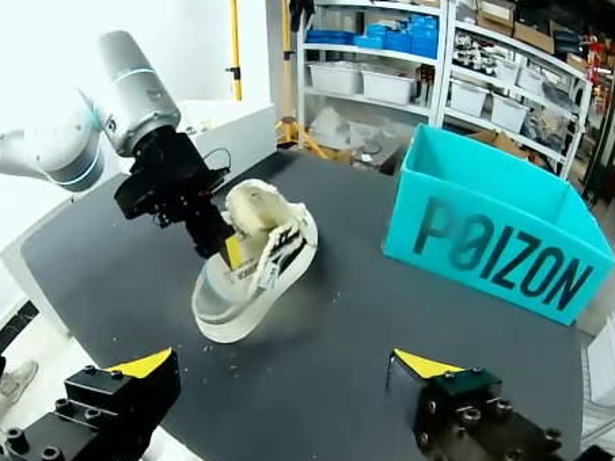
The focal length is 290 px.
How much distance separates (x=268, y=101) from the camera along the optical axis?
7.674 ft

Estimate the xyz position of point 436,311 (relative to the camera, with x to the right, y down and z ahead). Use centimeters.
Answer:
(18.7, 11.1, 36.9)

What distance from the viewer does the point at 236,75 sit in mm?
1486

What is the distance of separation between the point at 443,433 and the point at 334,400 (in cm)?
24.3

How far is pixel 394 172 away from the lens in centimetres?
192.8

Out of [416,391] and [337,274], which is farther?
[337,274]

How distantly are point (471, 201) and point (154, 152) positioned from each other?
39.6 centimetres

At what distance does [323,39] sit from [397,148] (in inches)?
47.69

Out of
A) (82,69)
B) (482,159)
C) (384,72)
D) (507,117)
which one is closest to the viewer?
(82,69)

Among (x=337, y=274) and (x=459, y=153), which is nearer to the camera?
(x=337, y=274)

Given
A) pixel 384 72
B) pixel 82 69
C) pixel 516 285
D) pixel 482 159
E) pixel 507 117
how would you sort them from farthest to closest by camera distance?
pixel 384 72 → pixel 507 117 → pixel 482 159 → pixel 516 285 → pixel 82 69

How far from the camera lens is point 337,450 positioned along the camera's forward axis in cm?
22.4

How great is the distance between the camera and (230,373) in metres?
0.290

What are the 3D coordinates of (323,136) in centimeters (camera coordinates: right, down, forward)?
(17.2, -95.5, 278.8)

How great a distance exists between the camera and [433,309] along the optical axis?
0.370m

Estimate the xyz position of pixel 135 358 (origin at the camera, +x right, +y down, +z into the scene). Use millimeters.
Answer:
(-218, 160, 288)

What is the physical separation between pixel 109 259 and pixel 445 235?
56.6 centimetres

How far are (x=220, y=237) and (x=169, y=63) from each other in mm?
1811

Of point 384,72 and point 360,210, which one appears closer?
point 360,210

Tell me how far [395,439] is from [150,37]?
2065mm

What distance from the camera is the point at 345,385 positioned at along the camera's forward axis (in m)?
0.285

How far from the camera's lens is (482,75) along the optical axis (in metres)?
1.600

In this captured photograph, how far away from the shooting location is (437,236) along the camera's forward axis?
392 millimetres
